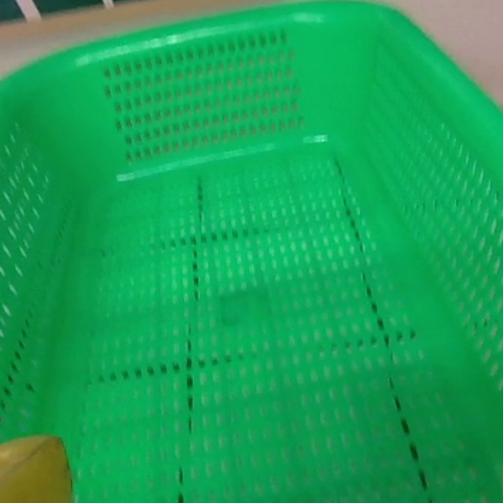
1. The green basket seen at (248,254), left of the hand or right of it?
Left
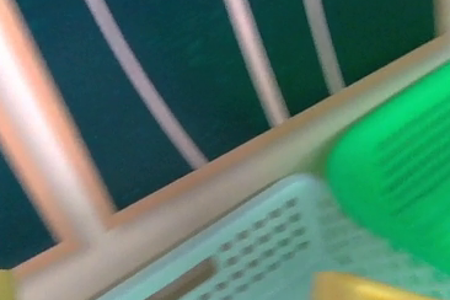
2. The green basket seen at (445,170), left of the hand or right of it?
Right
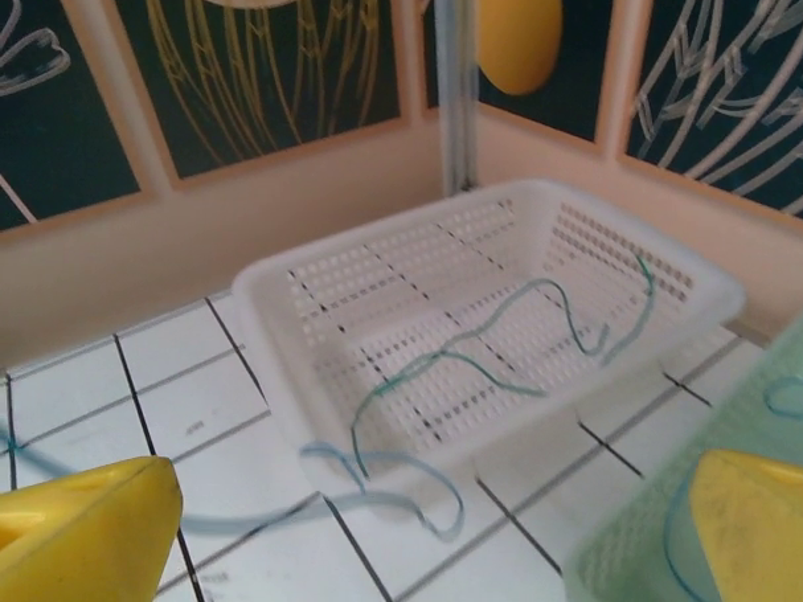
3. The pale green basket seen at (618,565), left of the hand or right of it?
Right
